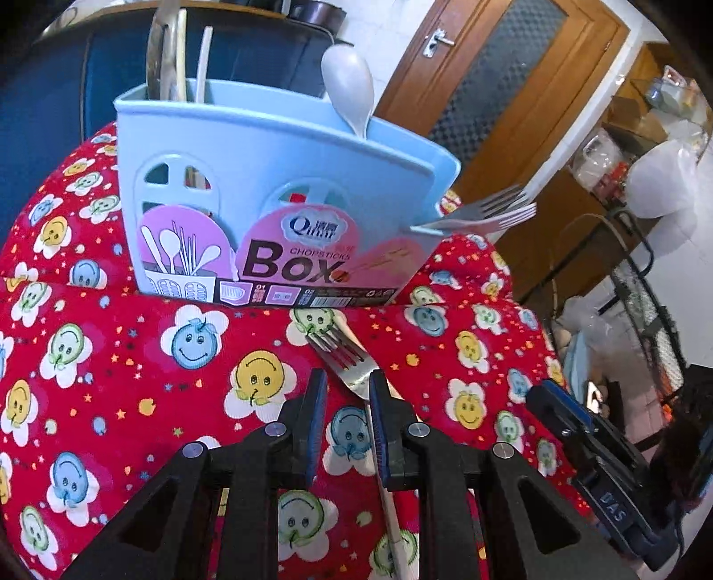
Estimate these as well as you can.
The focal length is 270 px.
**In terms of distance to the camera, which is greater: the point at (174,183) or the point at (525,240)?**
point at (525,240)

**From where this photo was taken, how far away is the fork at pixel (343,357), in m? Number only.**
0.153

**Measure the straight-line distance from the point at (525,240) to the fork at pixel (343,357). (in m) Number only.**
1.278

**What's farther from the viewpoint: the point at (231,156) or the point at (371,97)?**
point at (371,97)

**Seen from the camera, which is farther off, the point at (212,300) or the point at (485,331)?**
point at (485,331)

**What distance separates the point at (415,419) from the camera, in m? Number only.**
0.085

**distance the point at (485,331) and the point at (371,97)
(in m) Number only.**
0.204

